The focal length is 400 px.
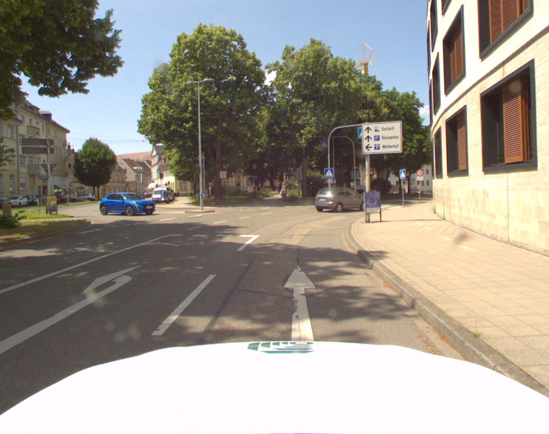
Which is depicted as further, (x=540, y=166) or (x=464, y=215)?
(x=464, y=215)

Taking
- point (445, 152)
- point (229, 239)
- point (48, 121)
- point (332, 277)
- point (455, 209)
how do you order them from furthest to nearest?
point (48, 121) > point (445, 152) > point (455, 209) > point (229, 239) > point (332, 277)

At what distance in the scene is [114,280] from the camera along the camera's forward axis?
7.17m

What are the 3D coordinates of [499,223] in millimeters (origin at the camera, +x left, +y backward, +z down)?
(-5478, -9893, 144)

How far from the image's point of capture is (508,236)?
369 inches

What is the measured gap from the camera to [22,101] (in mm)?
17257

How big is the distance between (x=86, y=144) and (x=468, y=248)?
270 feet

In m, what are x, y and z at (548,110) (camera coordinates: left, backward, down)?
(-4.99, -7.23, -1.92)

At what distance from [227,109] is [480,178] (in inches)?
1197

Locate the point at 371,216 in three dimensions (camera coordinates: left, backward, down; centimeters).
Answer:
(-478, -2002, -5)

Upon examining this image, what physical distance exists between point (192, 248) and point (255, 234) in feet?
11.3

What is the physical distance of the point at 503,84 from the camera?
9.31m

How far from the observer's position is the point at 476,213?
11.6 m

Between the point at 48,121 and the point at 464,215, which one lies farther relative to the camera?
the point at 48,121

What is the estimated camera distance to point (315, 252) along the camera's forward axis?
9.98 metres

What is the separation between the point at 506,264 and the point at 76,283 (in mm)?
7269

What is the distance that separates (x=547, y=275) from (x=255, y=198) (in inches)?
1458

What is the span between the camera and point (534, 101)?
7633mm

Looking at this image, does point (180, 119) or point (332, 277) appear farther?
point (180, 119)

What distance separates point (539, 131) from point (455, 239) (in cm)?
354

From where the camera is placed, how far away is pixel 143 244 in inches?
459

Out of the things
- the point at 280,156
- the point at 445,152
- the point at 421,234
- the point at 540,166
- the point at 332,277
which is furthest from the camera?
the point at 280,156

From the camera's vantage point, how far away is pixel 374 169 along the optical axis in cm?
7345
